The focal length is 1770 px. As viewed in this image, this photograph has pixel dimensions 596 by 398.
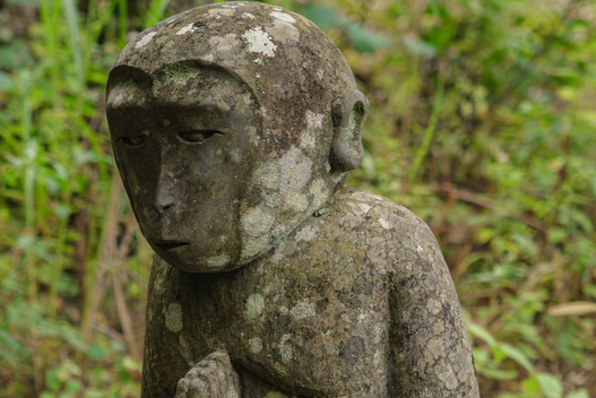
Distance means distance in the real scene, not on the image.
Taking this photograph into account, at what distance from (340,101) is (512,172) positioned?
4.75 meters

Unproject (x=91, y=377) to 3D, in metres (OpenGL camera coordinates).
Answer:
(-0.79, -0.68, -6.71)

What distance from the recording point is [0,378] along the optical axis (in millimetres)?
7201

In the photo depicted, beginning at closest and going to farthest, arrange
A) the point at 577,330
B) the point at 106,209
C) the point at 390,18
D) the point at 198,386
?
the point at 198,386, the point at 106,209, the point at 577,330, the point at 390,18

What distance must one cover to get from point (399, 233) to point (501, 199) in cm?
525

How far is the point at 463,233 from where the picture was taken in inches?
333

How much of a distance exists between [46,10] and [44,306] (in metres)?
1.39

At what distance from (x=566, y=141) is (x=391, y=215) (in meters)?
6.26

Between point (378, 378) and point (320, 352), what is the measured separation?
0.14 meters

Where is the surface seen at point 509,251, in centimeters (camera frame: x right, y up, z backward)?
(90, -22, -756)

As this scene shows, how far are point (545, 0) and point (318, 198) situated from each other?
9481 mm

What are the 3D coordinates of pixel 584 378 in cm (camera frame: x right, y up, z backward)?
(127, -80, -788)

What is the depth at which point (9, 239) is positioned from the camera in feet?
23.7

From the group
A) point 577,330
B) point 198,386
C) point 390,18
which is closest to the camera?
point 198,386

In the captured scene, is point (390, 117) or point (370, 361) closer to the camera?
point (370, 361)

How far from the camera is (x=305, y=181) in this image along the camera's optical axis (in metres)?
3.39

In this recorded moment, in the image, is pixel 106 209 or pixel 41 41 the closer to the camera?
pixel 106 209

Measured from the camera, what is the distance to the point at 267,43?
10.8 ft

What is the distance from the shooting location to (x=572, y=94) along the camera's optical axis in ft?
30.5

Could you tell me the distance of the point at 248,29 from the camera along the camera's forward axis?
3.31 m

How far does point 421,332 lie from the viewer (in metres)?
3.36

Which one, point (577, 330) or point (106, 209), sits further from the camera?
point (577, 330)

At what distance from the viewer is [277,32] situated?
10.9 feet
